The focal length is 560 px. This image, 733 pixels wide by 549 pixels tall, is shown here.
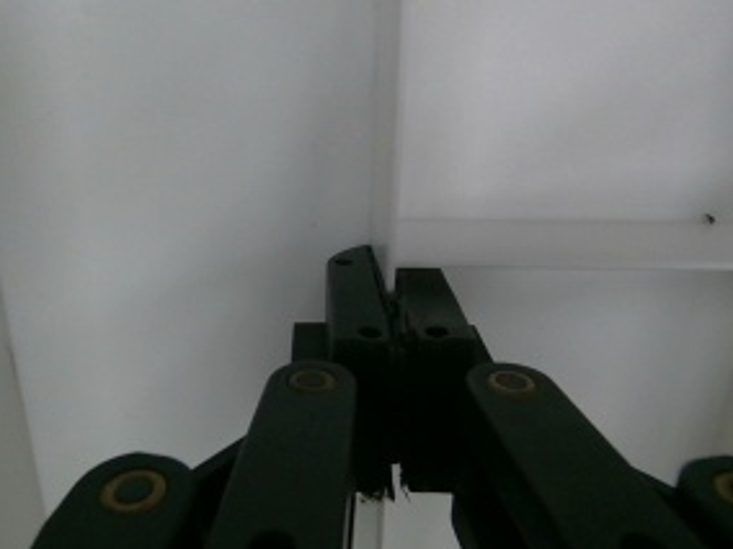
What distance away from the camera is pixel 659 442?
0.125 m

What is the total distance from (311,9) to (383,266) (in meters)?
0.045

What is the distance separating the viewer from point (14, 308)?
0.109 metres

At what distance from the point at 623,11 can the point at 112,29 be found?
0.284ft

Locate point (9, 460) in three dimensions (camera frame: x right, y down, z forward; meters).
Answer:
(-0.074, 0.039, 0.112)

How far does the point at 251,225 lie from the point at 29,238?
4.3 cm

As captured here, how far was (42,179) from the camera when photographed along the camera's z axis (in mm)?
100

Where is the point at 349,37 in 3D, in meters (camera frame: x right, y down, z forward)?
(-0.003, -0.041, 0.095)

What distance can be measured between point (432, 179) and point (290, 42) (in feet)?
0.114

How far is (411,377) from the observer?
72 mm

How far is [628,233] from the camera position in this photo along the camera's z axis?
104 mm

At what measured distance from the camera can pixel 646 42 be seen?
0.319 ft

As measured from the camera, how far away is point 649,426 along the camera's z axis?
12.4cm

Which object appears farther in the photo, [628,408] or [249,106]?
[628,408]

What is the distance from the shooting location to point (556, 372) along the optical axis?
118 mm

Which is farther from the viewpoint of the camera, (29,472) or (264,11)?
(29,472)

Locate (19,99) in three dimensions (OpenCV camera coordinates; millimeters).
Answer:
(-62, -31, 95)

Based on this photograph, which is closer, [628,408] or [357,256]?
[357,256]

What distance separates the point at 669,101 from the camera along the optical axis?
0.101m

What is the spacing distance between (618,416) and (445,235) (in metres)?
0.059

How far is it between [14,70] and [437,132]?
0.248 ft
